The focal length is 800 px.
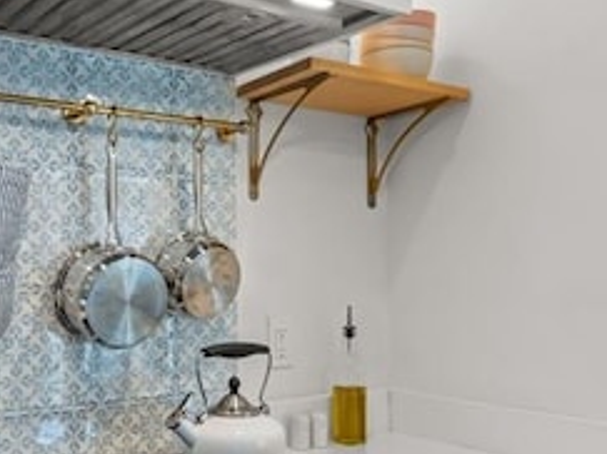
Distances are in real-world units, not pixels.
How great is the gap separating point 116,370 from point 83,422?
11 centimetres

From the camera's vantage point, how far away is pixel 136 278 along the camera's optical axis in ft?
4.70

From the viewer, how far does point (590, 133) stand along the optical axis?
165 cm

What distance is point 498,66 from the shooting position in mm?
1805

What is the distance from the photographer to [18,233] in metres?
1.24

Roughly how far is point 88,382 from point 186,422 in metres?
0.20

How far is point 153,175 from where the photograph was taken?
5.08 feet

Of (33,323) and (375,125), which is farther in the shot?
(375,125)

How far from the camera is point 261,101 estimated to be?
1.72 metres

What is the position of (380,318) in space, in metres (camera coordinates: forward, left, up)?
(1.98, -0.18, -0.22)

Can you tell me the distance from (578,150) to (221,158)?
0.70 metres

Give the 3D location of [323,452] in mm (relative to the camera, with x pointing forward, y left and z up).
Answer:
(1712, -36, -482)

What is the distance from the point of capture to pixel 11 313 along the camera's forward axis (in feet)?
4.18

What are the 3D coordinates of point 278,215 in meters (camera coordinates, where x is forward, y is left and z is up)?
(1.78, 0.06, 0.02)

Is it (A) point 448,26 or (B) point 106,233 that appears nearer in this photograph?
(B) point 106,233

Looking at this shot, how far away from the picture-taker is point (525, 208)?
5.72 ft

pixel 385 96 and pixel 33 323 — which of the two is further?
pixel 385 96

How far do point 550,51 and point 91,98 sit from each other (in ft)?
3.05

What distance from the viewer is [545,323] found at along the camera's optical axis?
170 centimetres

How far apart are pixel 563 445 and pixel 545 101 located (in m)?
0.69

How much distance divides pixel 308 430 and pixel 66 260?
26.1 inches
